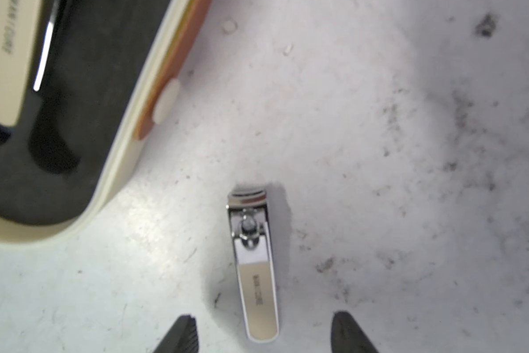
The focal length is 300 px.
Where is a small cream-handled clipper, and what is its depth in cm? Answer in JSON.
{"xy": [246, 203], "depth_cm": 9.5}
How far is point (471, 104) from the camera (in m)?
0.092
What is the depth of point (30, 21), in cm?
6.8
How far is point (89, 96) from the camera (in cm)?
7.4
